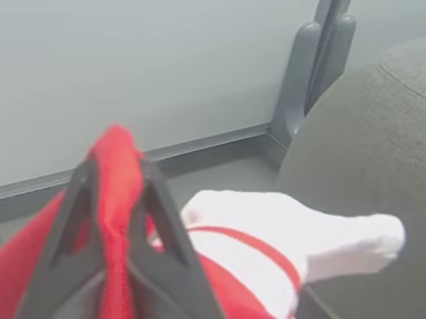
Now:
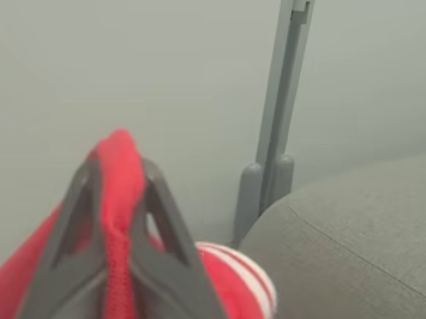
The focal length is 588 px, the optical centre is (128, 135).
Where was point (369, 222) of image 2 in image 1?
out of view
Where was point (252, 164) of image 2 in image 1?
[310, 23]
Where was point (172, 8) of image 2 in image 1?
out of view
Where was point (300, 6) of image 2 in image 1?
out of view
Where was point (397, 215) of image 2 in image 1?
out of view
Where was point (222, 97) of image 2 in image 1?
out of view
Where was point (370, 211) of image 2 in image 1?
out of view
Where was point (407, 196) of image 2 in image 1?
out of view
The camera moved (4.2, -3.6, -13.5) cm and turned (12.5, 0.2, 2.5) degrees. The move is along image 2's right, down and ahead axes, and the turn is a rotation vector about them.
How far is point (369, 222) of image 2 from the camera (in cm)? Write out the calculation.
In image 1: out of view, so can't triangulate
Depth ≈ 58.5 cm
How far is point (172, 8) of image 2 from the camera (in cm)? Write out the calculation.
In image 1: out of view, so can't triangulate
Depth ≈ 79.2 cm
